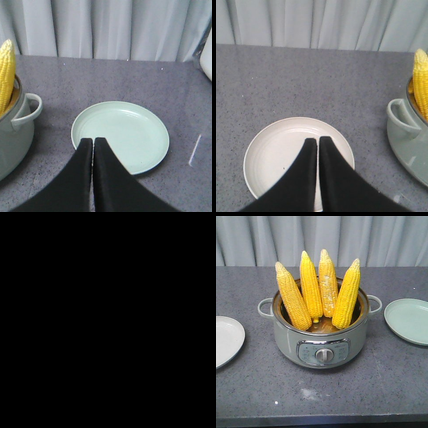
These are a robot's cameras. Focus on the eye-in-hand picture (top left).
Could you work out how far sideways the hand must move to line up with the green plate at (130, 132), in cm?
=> 8 centimetres to the right
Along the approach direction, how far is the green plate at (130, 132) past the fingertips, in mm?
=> roughly 317 millimetres
